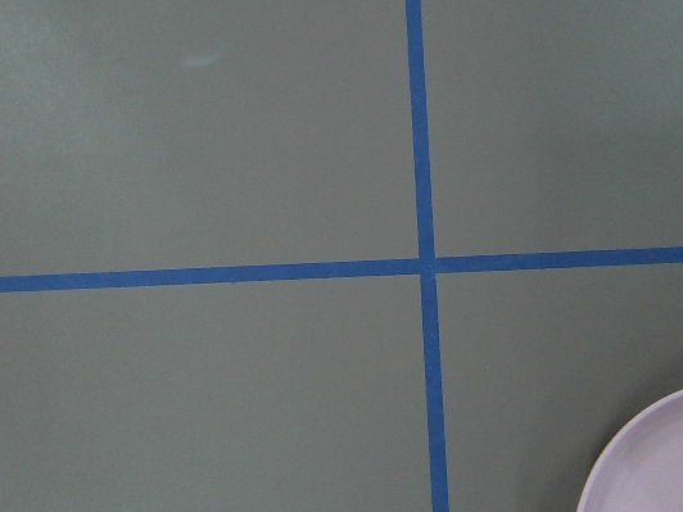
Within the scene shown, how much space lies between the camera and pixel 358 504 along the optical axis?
362mm

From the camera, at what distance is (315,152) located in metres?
0.38

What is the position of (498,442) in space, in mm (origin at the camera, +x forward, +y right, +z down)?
(362, 96, 114)

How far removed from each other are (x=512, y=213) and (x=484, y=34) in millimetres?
119

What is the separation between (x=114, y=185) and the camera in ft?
1.27

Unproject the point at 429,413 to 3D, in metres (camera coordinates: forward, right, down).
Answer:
(0.365, 0.054, 0.097)

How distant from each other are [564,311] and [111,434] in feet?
0.96

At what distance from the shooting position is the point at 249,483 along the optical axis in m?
0.37

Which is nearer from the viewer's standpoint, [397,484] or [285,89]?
[397,484]

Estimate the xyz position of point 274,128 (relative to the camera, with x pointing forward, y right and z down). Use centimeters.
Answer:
(38.7, -4.4, -8.2)

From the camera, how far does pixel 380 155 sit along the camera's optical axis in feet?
1.25

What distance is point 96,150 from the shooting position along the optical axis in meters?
0.39

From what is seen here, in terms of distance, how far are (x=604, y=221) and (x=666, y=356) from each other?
9.1 cm

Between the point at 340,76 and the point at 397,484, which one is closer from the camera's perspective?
the point at 397,484

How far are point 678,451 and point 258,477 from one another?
9.93 inches

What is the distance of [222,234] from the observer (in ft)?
1.25

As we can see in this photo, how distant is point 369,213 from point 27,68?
0.809 ft

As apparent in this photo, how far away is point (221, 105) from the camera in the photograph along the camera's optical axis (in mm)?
390

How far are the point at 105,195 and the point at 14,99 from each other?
9.1cm

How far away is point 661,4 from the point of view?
38.4 cm
